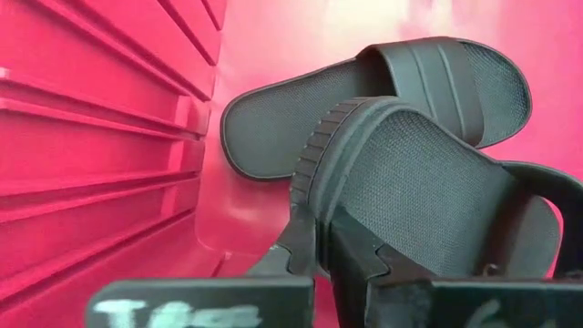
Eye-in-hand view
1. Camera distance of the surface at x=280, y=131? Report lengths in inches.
9.7
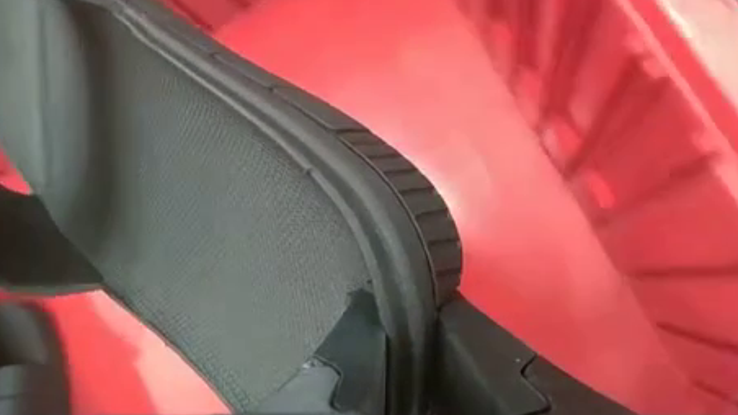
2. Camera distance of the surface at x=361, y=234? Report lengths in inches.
3.5
